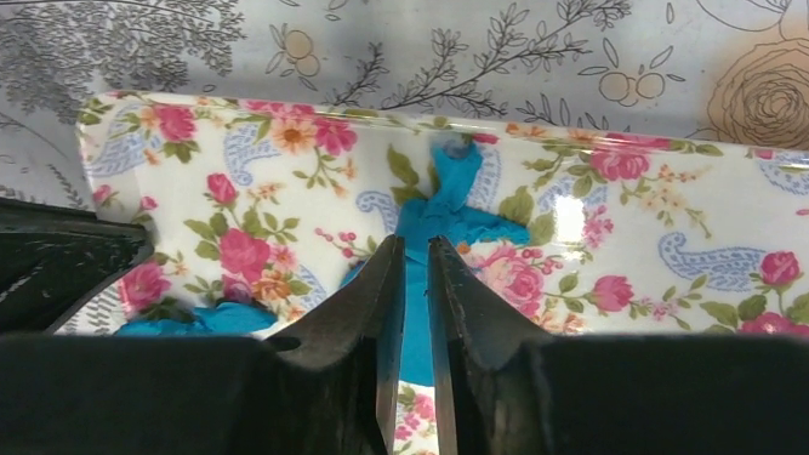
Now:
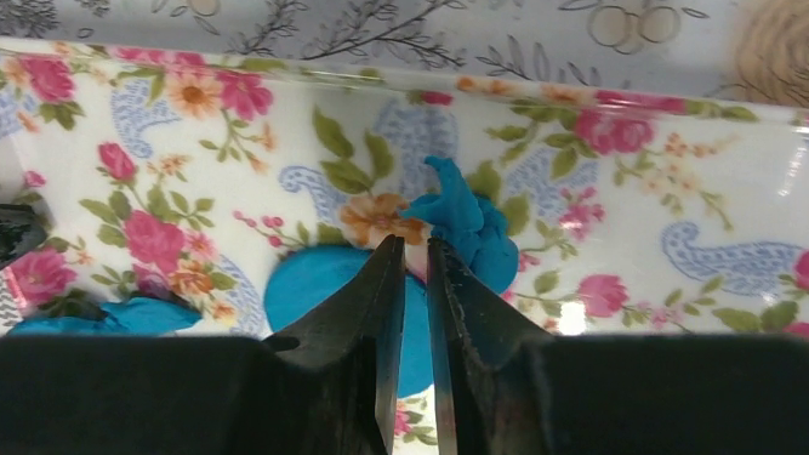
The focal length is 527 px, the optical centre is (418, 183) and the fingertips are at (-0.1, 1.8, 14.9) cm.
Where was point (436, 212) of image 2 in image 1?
[480, 227]
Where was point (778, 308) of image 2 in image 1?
[750, 301]
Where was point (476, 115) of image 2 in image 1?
[515, 152]
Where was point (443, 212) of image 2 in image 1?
[486, 227]
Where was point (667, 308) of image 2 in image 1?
[665, 303]
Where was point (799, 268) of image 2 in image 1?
[764, 268]
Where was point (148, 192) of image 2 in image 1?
[245, 213]
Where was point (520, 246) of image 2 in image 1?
[548, 254]
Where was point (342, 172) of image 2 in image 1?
[408, 196]
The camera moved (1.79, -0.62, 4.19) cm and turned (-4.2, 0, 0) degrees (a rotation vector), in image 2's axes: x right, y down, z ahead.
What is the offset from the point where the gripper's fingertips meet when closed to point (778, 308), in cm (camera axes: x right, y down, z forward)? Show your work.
Same point in image 1: (750, 301)
Lens distortion: small
Without the rotation = (750, 301) rotated by (4.2, 0, 0) degrees = (746, 261)
Parallax in y = 261 - 308 = -47 px
Pixels from centre = 261 - 183 = 78 px
Depth = (focal length * move down - pixels from centre * move ahead) / parallax = (527 * (-0.62) - 78 * 4.19) / (-47) = (-326.74 - 326.82) / (-47) = -653.56 / (-47) = 13.9 cm
Right of the camera = (x - centre x) * depth / focal length = (778 - 418) * 13.9 / 527 = 9.5 cm
Down from the camera = (y - centre y) * depth / focal length = (308 - 183) * 13.9 / 527 = 3.3 cm
From the fingertips = (right, down, depth) - fingertips = (9.5, 3.3, 13.9) - (-0.1, 1.8, 14.9) = (9.6, 1.5, -1.0) cm
Between the fingers? no
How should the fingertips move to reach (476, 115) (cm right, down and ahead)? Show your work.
Same point in image 1: (515, 152)
Lens distortion: small
Without the rotation = (515, 152) rotated by (4.2, 0, 0) degrees = (516, 113)
Parallax in x = 516 - 476 = 40 px
Pixels from centre = 516 - 418 = 98 px
Depth = (focal length * move right - pixels from centre * move ahead) / parallax = (527 * 1.79 - 98 * 4.19) / 40 = (943.33 - 410.62) / 40 = 532.71 / 40 = 13.3 cm
Right of the camera = (x - centre x) * depth / focal length = (476 - 418) * 13.3 / 527 = 1.5 cm
Down from the camera = (y - centre y) * depth / focal length = (115 - 183) * 13.3 / 527 = -1.7 cm
From the fingertips = (right, down, depth) - fingertips = (1.5, -1.7, 13.3) - (-0.1, 1.8, 14.9) = (1.6, -3.5, -1.6) cm
Between the fingers? no
